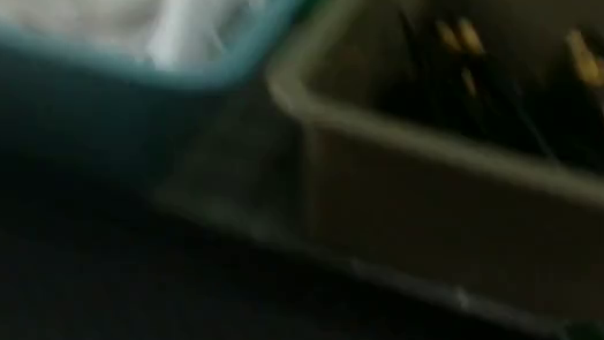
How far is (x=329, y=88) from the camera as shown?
46.0 centimetres

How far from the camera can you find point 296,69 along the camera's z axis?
42.7cm

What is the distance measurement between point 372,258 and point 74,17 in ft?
0.655

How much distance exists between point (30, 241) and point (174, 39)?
12.1 centimetres

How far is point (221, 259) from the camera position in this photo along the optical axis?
0.456 meters

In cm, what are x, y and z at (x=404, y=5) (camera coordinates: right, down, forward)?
(5.6, -9.1, 57.3)

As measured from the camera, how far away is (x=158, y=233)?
461 millimetres

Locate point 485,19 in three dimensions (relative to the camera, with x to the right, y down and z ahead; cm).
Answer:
(11.2, -9.2, 63.4)

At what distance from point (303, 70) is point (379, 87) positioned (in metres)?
0.120

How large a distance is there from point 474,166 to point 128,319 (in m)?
0.156

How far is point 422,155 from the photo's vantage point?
1.264 feet

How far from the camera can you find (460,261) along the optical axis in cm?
42.3

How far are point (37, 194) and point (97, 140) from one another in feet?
0.165

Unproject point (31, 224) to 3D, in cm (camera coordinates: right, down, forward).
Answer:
(-11.9, 2.4, 46.5)

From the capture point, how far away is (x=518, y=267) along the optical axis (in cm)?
41.5

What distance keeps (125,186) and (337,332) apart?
111 mm

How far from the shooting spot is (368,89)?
523mm

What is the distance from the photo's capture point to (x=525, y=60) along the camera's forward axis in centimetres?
64.1
